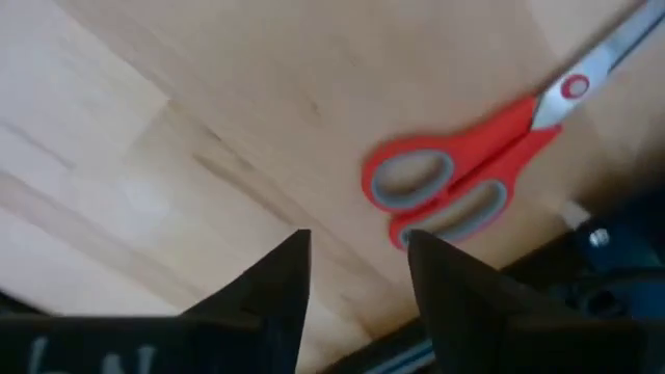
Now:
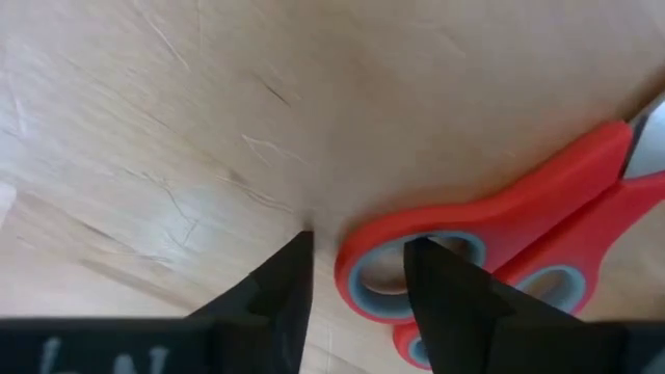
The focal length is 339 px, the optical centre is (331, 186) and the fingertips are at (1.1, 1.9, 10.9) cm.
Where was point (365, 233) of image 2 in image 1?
[382, 152]
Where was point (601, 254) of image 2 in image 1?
[515, 174]
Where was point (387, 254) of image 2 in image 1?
[397, 164]
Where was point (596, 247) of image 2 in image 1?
[514, 169]
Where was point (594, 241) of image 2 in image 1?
[513, 165]
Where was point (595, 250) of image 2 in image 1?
[513, 171]
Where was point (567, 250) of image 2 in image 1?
[498, 170]
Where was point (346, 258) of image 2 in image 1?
[369, 166]
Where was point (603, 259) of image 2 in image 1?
[516, 177]
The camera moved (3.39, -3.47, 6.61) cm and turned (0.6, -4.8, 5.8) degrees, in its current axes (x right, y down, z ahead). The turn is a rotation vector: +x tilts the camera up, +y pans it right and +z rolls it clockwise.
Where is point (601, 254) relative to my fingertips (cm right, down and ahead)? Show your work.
Same point in image 1: (515, 174)
Lens distortion: small
Corrected for the turn = (515, 174) rotated by (-0.6, 4.8, -5.8) degrees = (551, 156)
Shift in y = 156 − 254 = -98 px
Pixels from centre = 156 − 186 = -30 px
Depth = (focal length × move down − pixels from centre × move ahead) / shift = (339 × (-3.47) − (-30) × 6.61) / (-98) = (-1176.33 − (-198.3)) / (-98) = -978.03 / (-98) = 10.0 cm
Right of the camera = (x − centre x) × depth / focal length = (601 − 331) × 10.0 / 339 = 8.0 cm
Down from the camera = (y − centre y) × depth / focal length = (254 − 186) × 10.0 / 339 = 2.0 cm
From the fingertips = (right, down, depth) − fingertips = (8.0, 2.0, 10.0) − (1.1, 1.9, 10.9) = (6.9, 0.1, -0.9) cm
Would closing now pinch that exact spot? no
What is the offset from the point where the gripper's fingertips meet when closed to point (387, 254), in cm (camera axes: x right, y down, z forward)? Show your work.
Same point in image 1: (397, 164)
Lens distortion: small
Corrected for the turn = (397, 164) rotated by (-0.6, 4.8, -5.8) degrees = (424, 159)
Shift in y = 159 − 254 = -95 px
Pixels from centre = 159 − 186 = -27 px
Depth = (focal length × move down − pixels from centre × move ahead) / shift = (339 × (-3.47) − (-27) × 6.61) / (-95) = (-1176.33 − (-178.47)) / (-95) = -997.86 / (-95) = 10.5 cm
Right of the camera = (x − centre x) × depth / focal length = (387 − 331) × 10.5 / 339 = 1.7 cm
Down from the camera = (y − centre y) × depth / focal length = (254 − 186) × 10.5 / 339 = 2.1 cm
From the fingertips = (right, down, depth) − fingertips = (1.7, 2.1, 10.5) − (1.1, 1.9, 10.9) = (0.6, 0.2, -0.4) cm
Would closing now pinch that exact spot? yes
